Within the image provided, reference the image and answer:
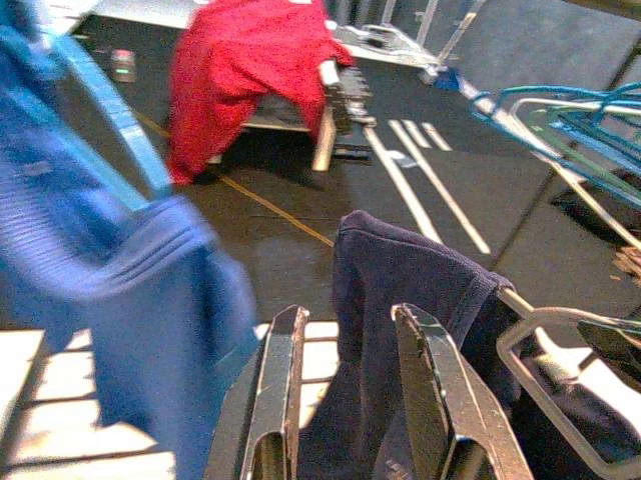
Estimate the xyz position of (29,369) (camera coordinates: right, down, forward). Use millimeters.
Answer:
(-584, 256, 797)

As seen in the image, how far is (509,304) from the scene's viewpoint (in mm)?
231

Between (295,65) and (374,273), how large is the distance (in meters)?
1.165

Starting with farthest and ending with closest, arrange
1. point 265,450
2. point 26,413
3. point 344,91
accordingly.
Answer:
point 344,91 > point 26,413 > point 265,450

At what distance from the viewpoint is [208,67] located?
125.2cm

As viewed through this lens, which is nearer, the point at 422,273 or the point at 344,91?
the point at 422,273

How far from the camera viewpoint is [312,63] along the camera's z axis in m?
1.303

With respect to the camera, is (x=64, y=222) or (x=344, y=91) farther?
(x=344, y=91)

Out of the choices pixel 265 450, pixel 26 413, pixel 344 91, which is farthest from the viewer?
pixel 344 91

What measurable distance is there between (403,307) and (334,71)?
1.311 metres

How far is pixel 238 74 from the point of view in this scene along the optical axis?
4.078 ft

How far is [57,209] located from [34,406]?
77.5cm

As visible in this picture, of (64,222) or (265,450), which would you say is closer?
(265,450)

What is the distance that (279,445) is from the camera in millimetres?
68

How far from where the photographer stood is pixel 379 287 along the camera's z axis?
0.301m

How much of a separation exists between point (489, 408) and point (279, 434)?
3.8 centimetres

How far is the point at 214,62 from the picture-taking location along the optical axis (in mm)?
1248

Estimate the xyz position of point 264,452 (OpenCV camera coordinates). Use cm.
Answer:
(-1.0, 3.5, 6.7)

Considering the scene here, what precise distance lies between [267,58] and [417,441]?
1374 millimetres

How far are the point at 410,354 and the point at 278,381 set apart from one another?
35 mm

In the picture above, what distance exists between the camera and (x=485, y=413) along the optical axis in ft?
0.237

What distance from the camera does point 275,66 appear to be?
1.287 meters

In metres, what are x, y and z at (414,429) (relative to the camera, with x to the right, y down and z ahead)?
(0.019, 0.041, 0.087)
